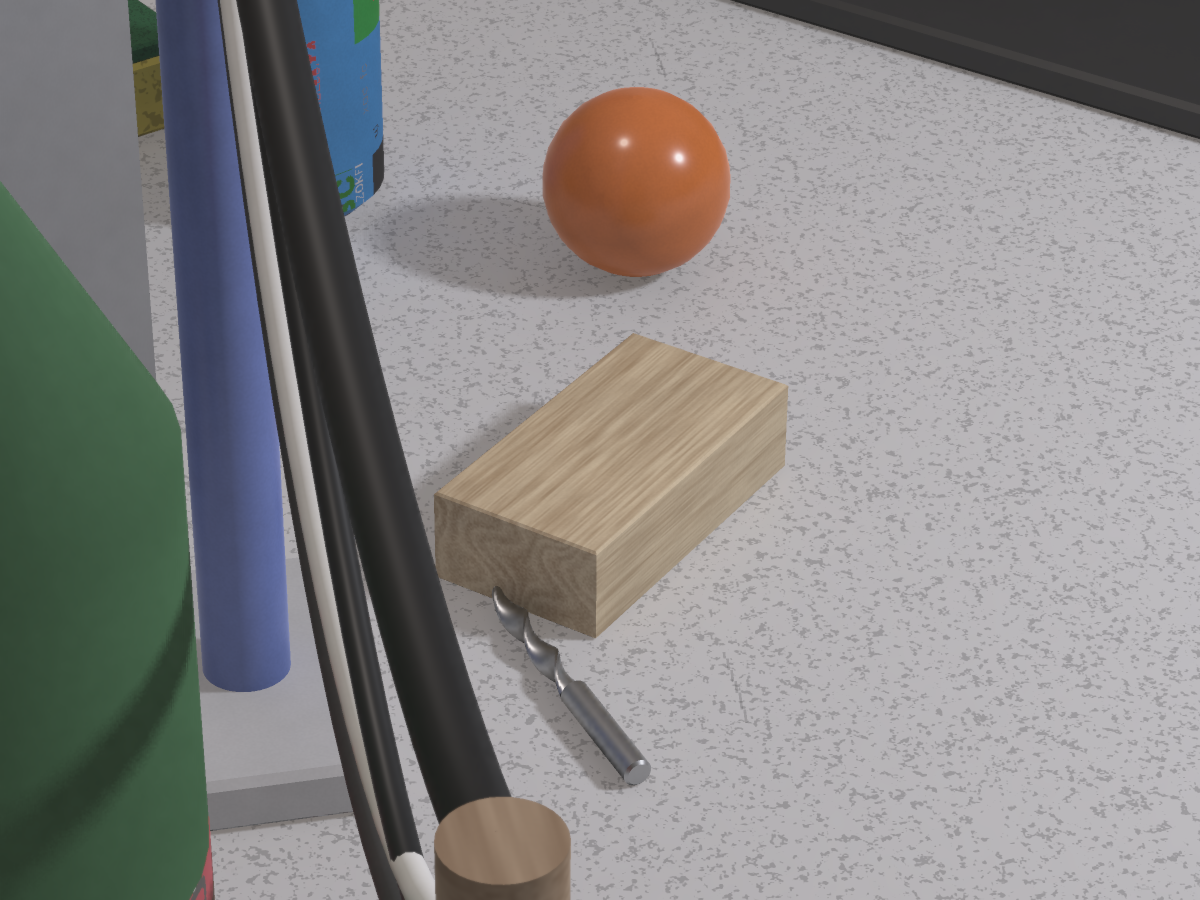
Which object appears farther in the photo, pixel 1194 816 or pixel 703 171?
pixel 703 171

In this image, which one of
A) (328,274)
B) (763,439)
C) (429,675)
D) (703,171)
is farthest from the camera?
(703,171)

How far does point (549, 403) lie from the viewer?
3.009 feet

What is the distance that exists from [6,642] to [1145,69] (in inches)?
27.59

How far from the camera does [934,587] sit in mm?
894

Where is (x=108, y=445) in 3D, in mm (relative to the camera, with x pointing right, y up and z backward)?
(-73, 1, -502)

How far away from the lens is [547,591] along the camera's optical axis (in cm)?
87.4

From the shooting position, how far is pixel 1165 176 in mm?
1085

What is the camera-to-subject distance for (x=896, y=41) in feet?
3.790

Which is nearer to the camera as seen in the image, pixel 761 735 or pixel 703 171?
pixel 761 735

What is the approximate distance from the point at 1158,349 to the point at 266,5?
0.451 m

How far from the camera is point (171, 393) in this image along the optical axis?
0.971 metres

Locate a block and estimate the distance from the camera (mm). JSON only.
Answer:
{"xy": [611, 483], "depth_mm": 885}

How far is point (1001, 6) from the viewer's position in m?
1.160

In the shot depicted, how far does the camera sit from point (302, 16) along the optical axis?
1.006 meters

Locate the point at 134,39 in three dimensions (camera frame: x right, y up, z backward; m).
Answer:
(-0.149, 0.132, -1.087)

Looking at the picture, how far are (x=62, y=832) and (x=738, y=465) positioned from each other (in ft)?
1.379

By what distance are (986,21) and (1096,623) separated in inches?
13.00
